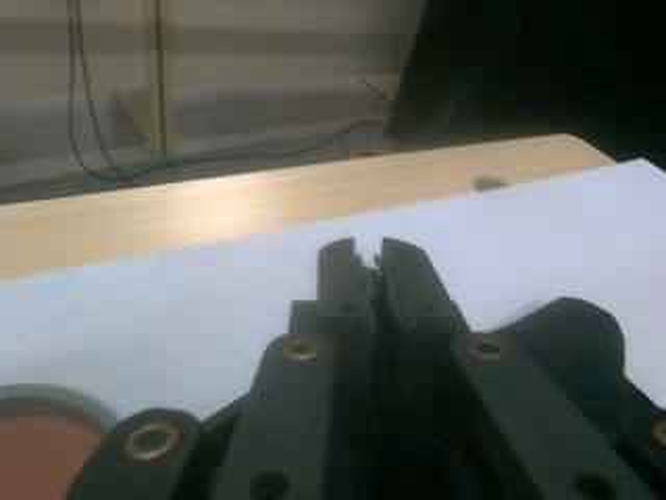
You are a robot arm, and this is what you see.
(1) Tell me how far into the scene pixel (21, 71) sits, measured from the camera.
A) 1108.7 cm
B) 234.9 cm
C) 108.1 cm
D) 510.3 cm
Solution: C) 108.1 cm
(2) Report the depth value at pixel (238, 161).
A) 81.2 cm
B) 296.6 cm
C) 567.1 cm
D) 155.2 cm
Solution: D) 155.2 cm
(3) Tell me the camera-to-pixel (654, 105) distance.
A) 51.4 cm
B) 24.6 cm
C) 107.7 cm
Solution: C) 107.7 cm
